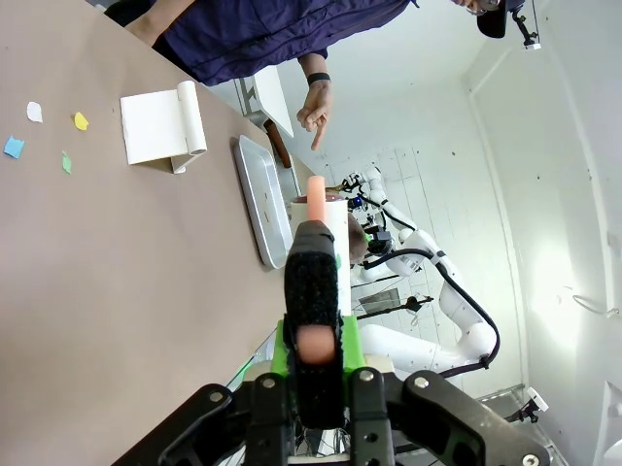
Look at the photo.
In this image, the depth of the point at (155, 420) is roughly 0.36 metres.
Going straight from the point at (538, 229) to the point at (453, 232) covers 1.11 metres.
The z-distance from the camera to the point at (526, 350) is 3.53 metres.
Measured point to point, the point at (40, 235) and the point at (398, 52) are 3.62 metres apart.
